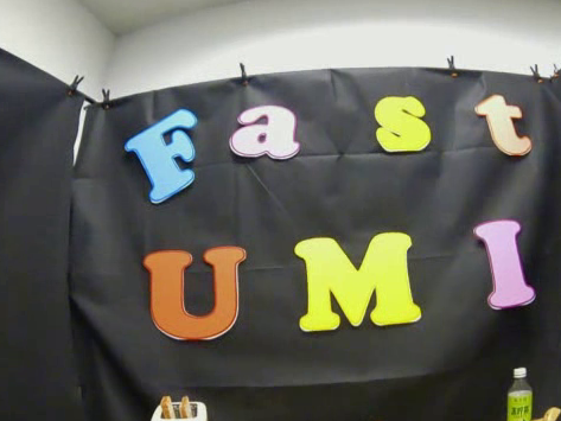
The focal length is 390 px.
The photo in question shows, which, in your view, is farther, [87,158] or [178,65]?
[178,65]

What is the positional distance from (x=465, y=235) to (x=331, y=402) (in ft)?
2.171

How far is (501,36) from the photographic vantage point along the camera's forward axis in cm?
159.8

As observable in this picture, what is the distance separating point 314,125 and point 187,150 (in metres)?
0.430

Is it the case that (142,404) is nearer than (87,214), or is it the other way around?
(142,404)

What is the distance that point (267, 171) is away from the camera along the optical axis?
3.848 ft

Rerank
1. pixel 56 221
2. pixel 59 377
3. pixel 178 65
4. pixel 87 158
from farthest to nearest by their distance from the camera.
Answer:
pixel 178 65
pixel 87 158
pixel 56 221
pixel 59 377

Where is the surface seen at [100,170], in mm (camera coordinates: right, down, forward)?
(-622, -180, 1210)

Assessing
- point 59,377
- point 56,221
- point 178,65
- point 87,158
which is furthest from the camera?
point 178,65

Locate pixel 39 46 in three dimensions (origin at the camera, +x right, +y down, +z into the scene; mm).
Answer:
(-1273, -1073, 1554)

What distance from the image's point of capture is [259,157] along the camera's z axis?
120.0 centimetres

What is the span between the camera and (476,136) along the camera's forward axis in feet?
3.657

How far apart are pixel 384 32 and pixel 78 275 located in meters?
1.995

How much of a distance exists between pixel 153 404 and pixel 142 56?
2.121 metres

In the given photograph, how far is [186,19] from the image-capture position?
85.89 inches

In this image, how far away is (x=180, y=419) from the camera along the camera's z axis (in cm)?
65.3

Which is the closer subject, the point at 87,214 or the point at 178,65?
the point at 87,214

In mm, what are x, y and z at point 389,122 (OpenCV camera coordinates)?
(359, -344, 1207)

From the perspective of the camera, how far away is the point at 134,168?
4.040 feet

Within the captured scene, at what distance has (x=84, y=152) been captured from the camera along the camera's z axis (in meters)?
1.229

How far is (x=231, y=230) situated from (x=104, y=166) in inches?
21.47

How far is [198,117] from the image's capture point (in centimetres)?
129.8

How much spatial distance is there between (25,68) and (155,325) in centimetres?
110.3
